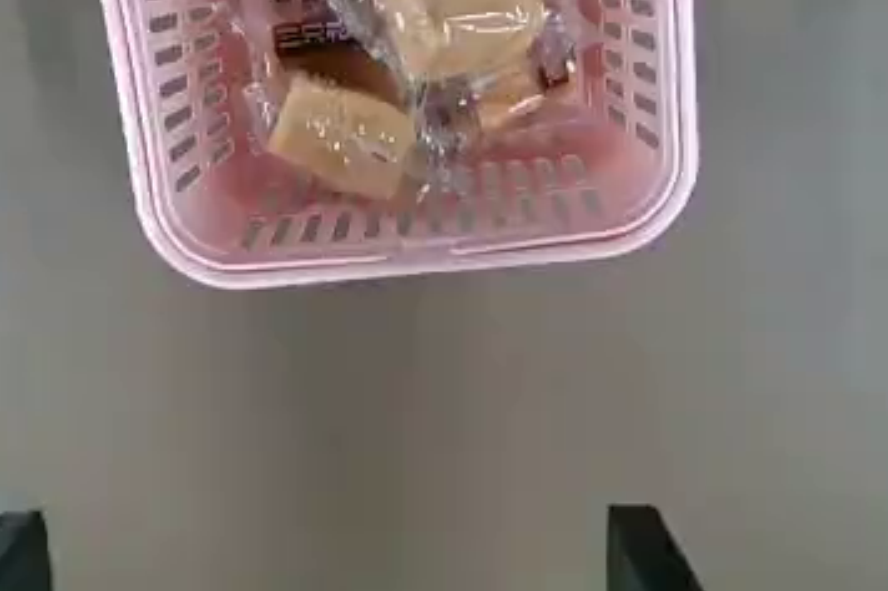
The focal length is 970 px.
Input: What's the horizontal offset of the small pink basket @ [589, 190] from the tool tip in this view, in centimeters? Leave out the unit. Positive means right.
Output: 11.4
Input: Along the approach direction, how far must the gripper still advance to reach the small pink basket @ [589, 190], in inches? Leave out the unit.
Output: 14.4
